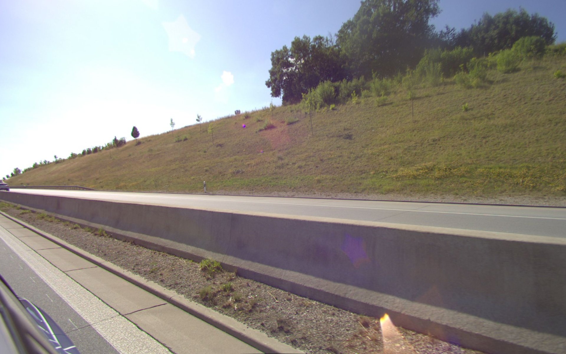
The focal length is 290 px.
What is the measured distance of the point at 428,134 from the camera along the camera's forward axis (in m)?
23.5

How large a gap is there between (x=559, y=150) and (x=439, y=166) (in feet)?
18.5

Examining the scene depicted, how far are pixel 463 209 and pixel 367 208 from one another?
11.6ft

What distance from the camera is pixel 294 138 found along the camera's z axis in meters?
36.7

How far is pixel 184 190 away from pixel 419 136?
78.0ft

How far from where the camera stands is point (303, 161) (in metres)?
27.7

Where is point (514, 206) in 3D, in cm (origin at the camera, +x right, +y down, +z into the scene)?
(985, 123, 1228)

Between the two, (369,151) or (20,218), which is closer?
(20,218)

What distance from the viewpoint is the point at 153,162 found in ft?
184

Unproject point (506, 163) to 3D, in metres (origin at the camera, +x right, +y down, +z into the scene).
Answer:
(12.55, -0.69, 16.19)

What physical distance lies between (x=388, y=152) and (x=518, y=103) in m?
11.0

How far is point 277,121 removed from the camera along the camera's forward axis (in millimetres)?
50862

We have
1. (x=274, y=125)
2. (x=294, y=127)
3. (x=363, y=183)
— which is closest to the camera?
(x=363, y=183)

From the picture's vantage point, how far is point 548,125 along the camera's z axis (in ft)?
60.1

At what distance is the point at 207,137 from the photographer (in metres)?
62.2

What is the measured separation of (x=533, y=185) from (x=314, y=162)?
15512mm

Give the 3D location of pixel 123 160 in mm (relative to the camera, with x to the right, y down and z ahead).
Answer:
(-39496, -3903, 74783)

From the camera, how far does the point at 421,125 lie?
25.5 meters

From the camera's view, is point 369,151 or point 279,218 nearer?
point 279,218

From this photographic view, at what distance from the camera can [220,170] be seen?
34.0 metres

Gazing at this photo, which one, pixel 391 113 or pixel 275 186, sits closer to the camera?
pixel 275 186

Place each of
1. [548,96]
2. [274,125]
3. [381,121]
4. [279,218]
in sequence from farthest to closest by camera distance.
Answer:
[274,125] → [381,121] → [548,96] → [279,218]

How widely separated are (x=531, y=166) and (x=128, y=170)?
194 feet
